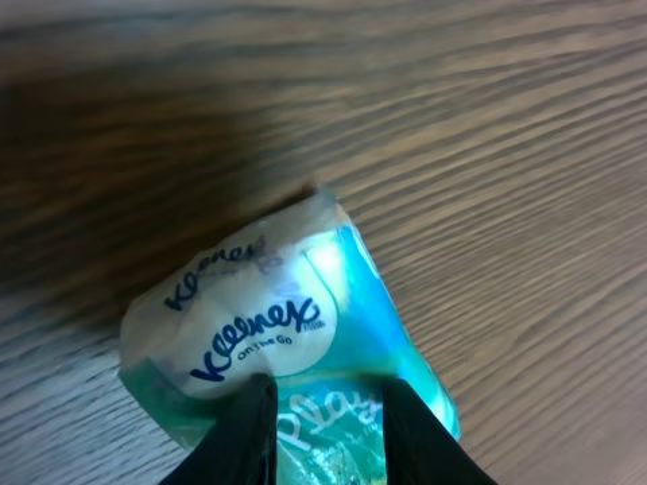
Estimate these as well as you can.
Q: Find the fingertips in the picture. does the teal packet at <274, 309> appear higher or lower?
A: Higher.
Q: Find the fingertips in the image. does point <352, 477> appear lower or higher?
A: Lower.
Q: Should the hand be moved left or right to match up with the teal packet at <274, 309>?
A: Left.
